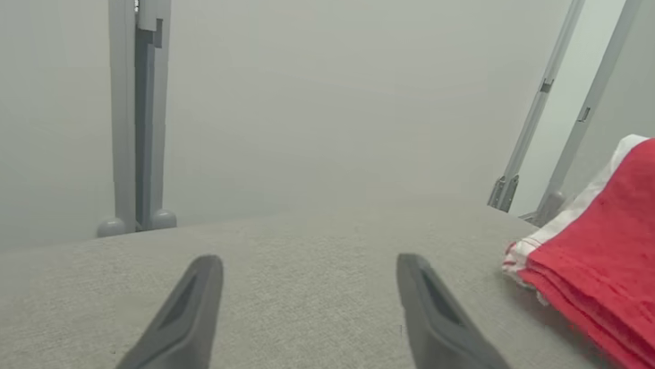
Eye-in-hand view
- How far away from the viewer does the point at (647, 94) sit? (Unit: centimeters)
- Roughly 105.1 cm.
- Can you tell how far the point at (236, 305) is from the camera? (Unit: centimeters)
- Its depth is about 26.2 cm.
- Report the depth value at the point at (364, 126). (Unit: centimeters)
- Estimated at 86.1 cm.
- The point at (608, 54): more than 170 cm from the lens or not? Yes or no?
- no
